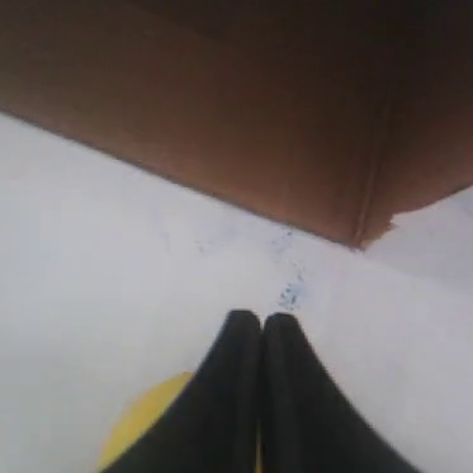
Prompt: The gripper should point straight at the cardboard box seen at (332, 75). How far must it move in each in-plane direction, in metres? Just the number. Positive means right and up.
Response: 0.027, 0.034

